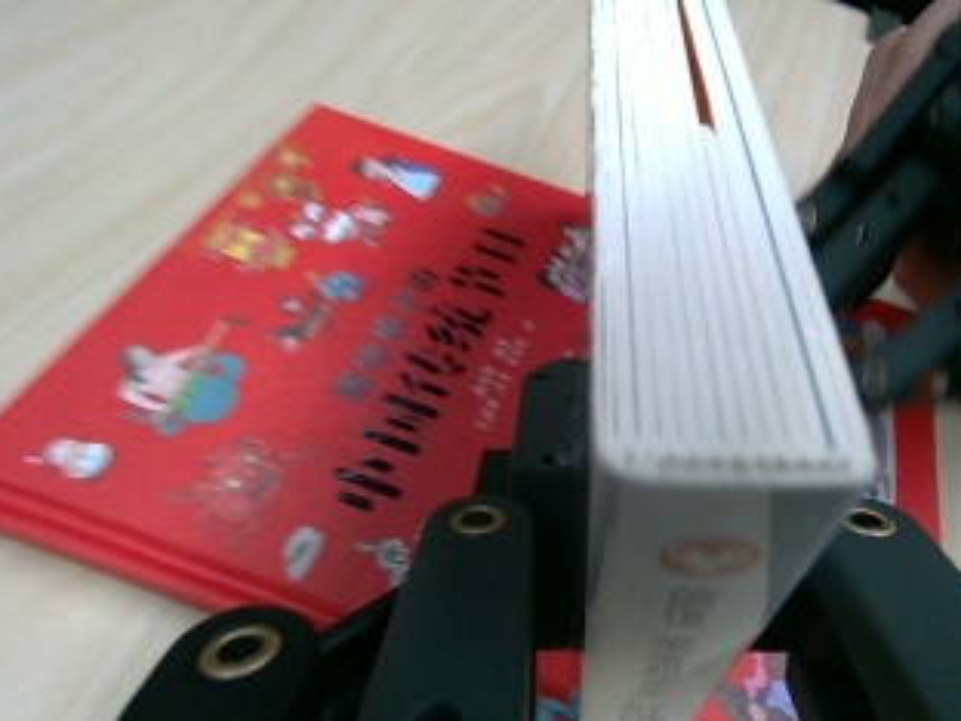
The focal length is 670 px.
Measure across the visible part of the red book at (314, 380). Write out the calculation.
Physical span ~ 17.7 cm
Edge pixels: (118, 572), (525, 177)
Span in pixels = sqrt((525 - 118)**2 + (572 - 177)**2) = 567 px
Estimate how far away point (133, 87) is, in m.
0.26
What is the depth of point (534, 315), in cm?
21.4
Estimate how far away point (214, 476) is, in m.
0.17
